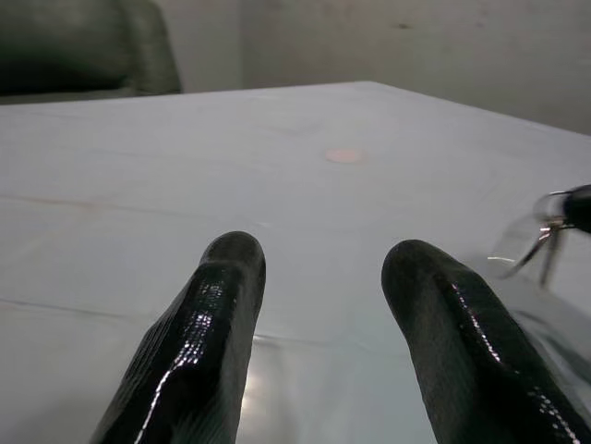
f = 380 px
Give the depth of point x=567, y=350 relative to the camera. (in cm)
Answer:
~19.7 centimeters
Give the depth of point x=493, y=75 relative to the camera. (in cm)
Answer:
~85.4 centimeters
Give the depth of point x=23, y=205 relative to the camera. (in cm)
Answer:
~30.6 centimeters
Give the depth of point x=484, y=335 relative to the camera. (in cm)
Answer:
~6.2 centimeters
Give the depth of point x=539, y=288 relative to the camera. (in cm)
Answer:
~23.7 centimeters
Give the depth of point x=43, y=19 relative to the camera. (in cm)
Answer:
~103.6 centimeters
